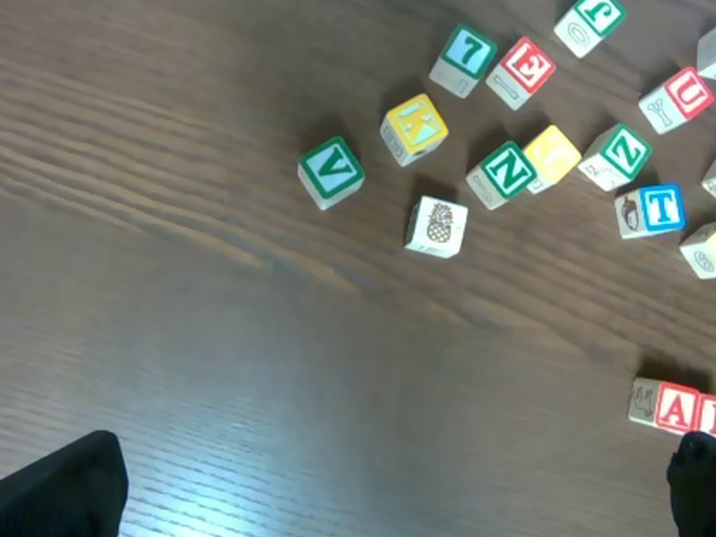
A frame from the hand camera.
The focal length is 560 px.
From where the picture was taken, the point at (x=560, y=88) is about 39 centimeters away.
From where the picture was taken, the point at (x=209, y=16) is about 37 centimeters away.
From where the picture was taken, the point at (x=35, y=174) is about 35 centimeters away.
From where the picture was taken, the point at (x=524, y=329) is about 37 centimeters away.
